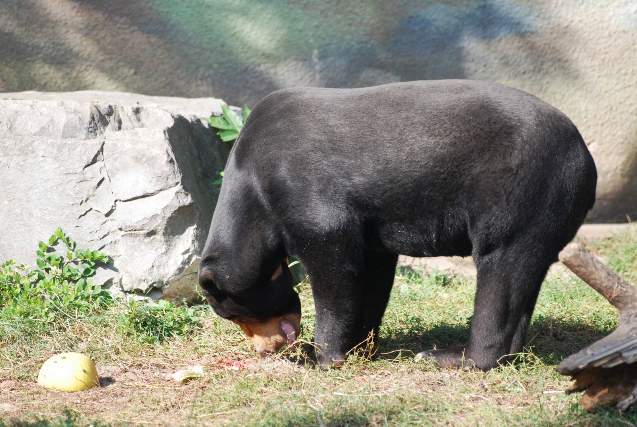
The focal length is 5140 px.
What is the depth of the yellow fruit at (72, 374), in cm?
1220.0
